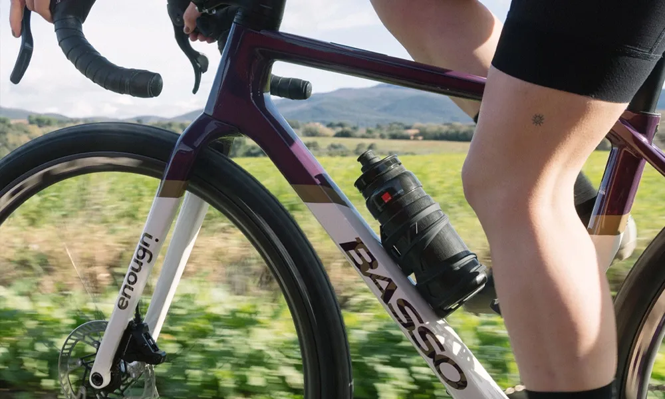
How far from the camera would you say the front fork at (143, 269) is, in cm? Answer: About 125.9 centimetres
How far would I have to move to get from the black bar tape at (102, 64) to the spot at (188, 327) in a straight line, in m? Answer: About 0.584 metres
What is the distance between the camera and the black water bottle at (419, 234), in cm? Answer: About 116.6 centimetres
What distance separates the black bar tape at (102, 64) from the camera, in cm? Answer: About 126.7 centimetres
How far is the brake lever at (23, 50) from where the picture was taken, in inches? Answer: About 50.7 inches
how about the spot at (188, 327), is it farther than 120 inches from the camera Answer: No
